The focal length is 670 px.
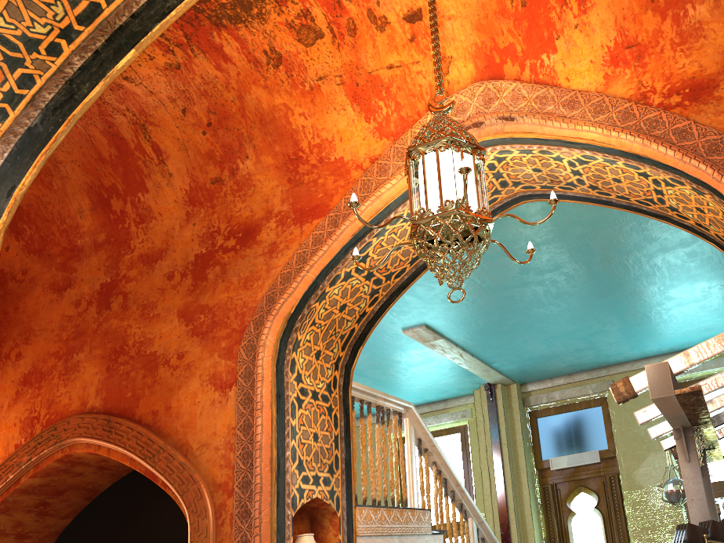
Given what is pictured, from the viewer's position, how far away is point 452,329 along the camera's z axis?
912 centimetres

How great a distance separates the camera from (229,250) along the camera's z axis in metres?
5.91

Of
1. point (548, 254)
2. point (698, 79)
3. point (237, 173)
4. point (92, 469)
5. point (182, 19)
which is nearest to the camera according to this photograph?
point (698, 79)

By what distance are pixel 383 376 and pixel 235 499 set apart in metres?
6.16

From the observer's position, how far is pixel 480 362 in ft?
34.5

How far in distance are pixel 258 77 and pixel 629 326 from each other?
6.51 m

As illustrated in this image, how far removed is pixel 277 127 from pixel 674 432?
4466 millimetres

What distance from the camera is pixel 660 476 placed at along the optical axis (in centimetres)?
1030

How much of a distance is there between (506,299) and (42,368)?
483 cm

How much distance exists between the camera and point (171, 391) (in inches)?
224

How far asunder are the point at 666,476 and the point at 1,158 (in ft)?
33.6

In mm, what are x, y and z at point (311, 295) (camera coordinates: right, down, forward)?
(-382, 198, 5518)

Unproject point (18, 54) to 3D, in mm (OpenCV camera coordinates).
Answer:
(-1496, -948, 3467)

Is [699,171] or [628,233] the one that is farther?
[628,233]

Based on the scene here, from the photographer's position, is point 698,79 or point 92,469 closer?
point 698,79

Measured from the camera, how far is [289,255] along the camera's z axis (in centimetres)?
557

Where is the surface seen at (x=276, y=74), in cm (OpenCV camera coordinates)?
(-65, -150, 554)

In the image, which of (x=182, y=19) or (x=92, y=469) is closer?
(x=182, y=19)

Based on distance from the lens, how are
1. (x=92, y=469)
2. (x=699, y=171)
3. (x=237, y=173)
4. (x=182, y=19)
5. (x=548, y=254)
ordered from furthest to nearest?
(x=548, y=254)
(x=92, y=469)
(x=237, y=173)
(x=182, y=19)
(x=699, y=171)

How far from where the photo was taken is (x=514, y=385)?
11.9 m

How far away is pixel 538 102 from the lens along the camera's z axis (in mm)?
4758

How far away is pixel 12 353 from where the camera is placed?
22.4ft

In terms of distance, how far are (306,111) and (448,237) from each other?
2247 mm
